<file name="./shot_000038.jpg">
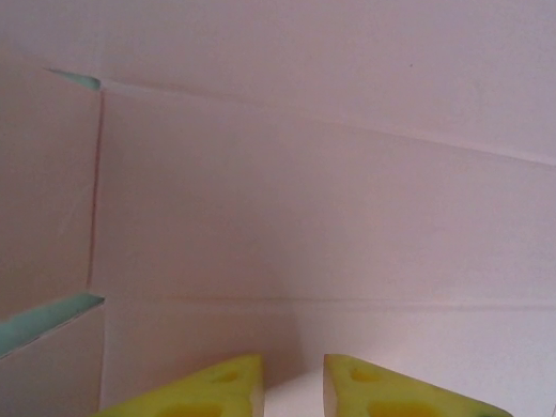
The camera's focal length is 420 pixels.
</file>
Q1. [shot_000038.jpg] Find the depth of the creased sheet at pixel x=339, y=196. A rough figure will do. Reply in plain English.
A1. Roughly 0.09m.

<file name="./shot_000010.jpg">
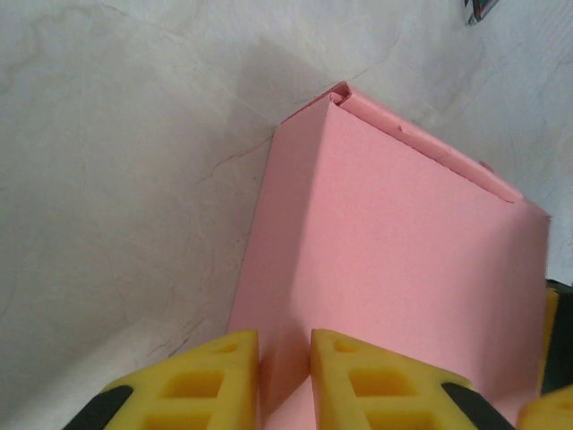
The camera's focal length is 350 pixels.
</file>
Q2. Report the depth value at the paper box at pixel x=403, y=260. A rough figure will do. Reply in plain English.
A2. The paper box at pixel x=403, y=260 sits about 0.12m away.

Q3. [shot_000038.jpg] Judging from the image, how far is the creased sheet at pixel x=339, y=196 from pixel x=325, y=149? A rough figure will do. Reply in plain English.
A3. Estimated: 0.01m.

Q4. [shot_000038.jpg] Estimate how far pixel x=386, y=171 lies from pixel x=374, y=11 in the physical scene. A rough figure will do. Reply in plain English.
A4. About 0.03m.

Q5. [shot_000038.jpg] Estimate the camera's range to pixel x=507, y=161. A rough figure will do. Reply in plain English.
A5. It's roughly 0.11m from the lens.

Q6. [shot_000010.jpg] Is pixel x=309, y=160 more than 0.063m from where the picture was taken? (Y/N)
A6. Y

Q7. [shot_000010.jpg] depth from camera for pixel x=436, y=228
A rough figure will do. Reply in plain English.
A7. 0.12m or so.

